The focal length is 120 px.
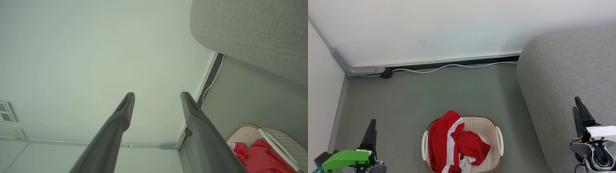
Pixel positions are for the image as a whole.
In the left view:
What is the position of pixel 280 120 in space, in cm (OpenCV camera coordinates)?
(41.4, 11.3, 36.7)

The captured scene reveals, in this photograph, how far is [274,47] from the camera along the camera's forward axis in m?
0.165

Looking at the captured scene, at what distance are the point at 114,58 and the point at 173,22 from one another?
1.158 feet

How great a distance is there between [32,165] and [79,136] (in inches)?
12.71

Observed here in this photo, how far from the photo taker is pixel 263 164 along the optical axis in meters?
0.331

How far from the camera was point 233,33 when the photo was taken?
0.748 ft

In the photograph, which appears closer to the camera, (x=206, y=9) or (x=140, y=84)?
(x=206, y=9)

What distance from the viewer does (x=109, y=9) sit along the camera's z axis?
0.507m

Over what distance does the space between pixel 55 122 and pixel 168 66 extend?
0.856 metres

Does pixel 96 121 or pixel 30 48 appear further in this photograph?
pixel 96 121

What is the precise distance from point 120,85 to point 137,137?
0.499 m

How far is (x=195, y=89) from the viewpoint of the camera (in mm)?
794

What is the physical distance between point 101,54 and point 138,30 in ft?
0.755

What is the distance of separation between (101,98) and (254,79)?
797mm

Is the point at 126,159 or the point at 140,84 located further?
the point at 126,159

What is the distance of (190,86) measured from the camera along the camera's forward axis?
0.780 metres

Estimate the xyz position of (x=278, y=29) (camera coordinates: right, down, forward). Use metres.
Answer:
(0.166, -0.075, 0.149)

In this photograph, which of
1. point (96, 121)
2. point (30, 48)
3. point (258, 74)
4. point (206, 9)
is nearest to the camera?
point (206, 9)

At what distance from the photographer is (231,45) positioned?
251 millimetres

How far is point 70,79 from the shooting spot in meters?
0.659

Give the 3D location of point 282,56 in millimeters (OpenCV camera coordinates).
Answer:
(183, -42, 160)

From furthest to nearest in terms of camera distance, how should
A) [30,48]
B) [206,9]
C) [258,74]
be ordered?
[30,48]
[258,74]
[206,9]

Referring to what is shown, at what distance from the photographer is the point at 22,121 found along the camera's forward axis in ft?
2.513
